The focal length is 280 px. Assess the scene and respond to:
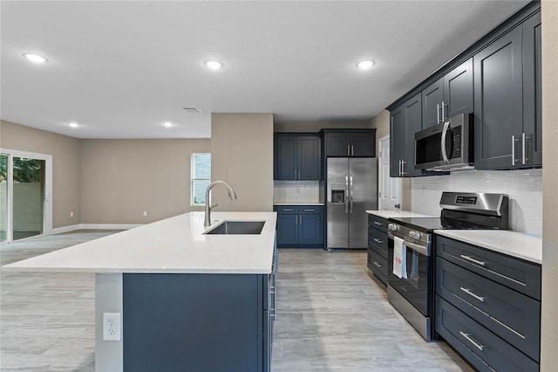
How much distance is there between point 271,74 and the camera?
3.22 m

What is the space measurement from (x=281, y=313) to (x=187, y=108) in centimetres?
358

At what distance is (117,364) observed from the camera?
1241mm

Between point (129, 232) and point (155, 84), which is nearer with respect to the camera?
point (129, 232)

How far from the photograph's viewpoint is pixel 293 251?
5.30 meters

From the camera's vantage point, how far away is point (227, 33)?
2350 millimetres

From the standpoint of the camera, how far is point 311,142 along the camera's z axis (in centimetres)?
562

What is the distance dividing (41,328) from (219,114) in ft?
12.2

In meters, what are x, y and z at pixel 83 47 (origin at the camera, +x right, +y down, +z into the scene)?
(-1.83, -1.29, 2.62)

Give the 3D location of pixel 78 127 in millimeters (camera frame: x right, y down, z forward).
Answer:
(-4424, -1296, 6156)

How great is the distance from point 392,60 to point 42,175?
776 cm

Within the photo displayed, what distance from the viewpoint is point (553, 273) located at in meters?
1.01

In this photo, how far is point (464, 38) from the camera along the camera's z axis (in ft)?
8.03

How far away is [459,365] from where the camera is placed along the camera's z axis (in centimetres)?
194

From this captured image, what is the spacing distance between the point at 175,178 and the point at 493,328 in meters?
7.44

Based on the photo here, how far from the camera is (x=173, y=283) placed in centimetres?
124

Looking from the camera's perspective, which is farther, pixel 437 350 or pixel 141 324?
pixel 437 350

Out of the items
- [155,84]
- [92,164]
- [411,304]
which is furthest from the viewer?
[92,164]

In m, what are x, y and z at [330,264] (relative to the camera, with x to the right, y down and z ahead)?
(0.80, 1.22, 4.37)

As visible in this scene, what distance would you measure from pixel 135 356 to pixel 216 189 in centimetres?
391

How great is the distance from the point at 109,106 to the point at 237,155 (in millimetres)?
2214

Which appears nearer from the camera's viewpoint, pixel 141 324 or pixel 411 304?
pixel 141 324

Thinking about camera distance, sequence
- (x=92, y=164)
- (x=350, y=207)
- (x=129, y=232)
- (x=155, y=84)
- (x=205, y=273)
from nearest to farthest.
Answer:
1. (x=205, y=273)
2. (x=129, y=232)
3. (x=155, y=84)
4. (x=350, y=207)
5. (x=92, y=164)
